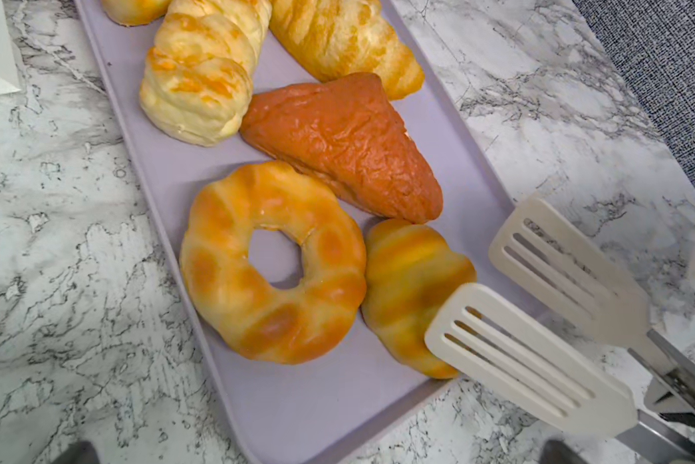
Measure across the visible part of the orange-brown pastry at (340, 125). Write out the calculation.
Physical span ≈ 12.0 cm
Edge pixels: (277, 89), (437, 182)
Span in pixels = √((437 - 277)² + (182 - 89)²) = 185 px
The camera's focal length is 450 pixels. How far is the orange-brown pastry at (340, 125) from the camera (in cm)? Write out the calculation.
Distance = focal length · physical span / span in pixels = 450 · 12.0 / 185 = 29.2 cm
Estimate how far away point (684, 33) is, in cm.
60.8
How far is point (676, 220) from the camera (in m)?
0.495
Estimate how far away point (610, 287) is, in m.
0.244
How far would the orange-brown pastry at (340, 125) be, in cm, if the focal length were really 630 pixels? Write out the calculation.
Distance = focal length · physical span / span in pixels = 630 · 12.0 / 185 = 40.9 cm
